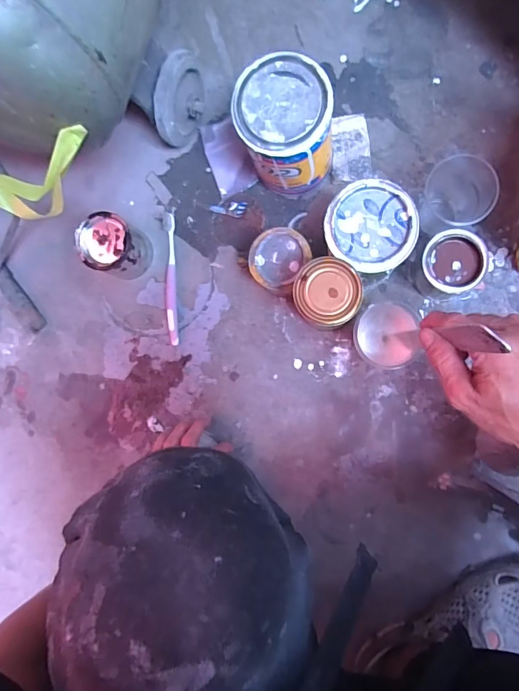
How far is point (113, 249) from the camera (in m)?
0.520
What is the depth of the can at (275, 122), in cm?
50.7
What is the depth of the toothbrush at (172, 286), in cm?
58.1
